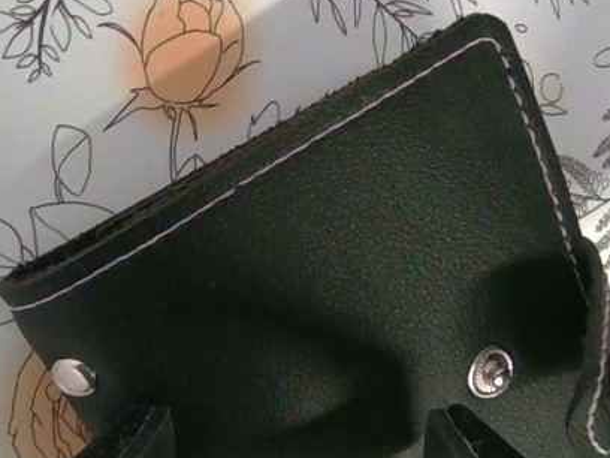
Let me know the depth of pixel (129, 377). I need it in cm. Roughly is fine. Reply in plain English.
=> 9 cm, roughly.
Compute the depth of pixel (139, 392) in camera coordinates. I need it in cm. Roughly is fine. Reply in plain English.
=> Around 9 cm.
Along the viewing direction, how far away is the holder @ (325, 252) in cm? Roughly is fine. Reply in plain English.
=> It's roughly 9 cm from the lens.
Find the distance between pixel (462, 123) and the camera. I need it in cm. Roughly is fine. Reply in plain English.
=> Around 10 cm.
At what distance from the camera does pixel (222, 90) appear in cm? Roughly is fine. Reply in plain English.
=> 10 cm from the camera.
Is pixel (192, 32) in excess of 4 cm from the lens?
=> Yes.
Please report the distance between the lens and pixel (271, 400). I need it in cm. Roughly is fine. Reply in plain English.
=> I'd estimate 10 cm.
